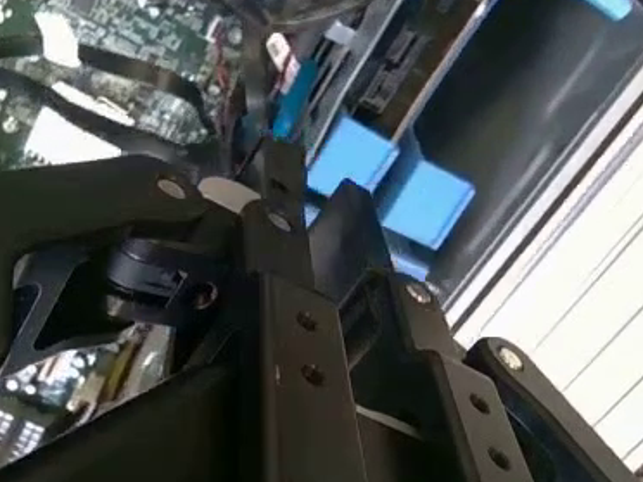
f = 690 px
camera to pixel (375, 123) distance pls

It's about 22 centimeters away.

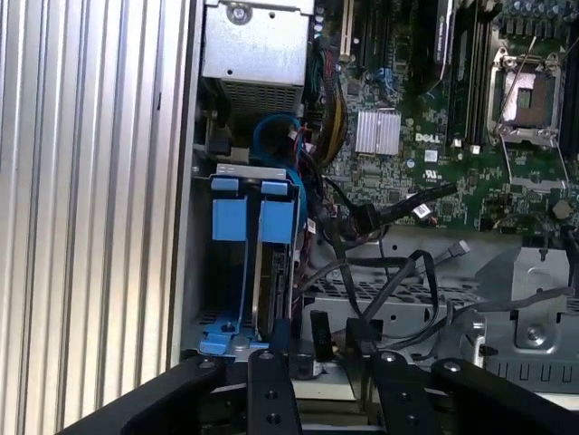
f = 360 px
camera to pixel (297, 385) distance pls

It's about 22 centimeters away.

